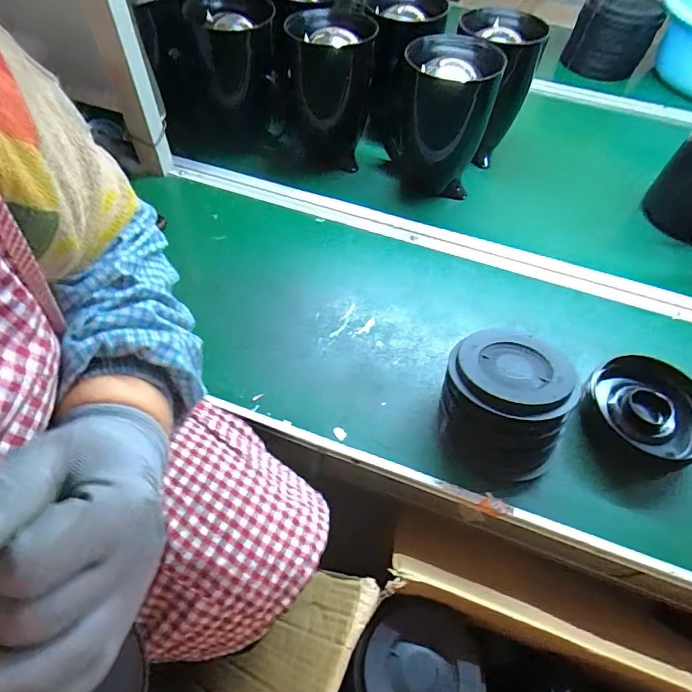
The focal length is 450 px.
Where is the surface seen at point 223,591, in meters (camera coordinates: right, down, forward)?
(-0.088, 0.177, 0.326)

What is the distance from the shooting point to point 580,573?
57.2 centimetres

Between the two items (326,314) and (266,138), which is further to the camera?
(266,138)

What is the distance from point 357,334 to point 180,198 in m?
0.350

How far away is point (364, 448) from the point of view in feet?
1.549

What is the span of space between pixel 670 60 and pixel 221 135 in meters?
0.995

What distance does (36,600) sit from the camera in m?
0.168

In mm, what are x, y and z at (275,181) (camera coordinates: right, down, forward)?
(-109, -255, 699)

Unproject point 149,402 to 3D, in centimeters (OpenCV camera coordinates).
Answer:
(-11.2, 3.2, 25.9)

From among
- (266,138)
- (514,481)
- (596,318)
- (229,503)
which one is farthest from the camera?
(266,138)

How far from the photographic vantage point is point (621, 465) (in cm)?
49.0

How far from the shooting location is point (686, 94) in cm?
105.4

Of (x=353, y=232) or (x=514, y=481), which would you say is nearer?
(x=514, y=481)

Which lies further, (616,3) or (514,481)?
(616,3)

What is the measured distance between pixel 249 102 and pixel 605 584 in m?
0.877

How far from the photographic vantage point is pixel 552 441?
42.3cm

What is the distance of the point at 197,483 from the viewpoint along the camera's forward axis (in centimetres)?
34.9

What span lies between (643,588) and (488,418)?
0.325 m

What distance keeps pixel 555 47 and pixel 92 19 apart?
3.360 feet

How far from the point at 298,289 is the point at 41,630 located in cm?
46.2

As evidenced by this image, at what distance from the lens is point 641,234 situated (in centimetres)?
74.0

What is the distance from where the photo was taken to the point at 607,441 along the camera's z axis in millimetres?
503

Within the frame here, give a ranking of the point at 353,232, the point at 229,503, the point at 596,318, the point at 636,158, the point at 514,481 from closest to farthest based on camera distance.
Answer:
the point at 229,503 < the point at 514,481 < the point at 596,318 < the point at 353,232 < the point at 636,158
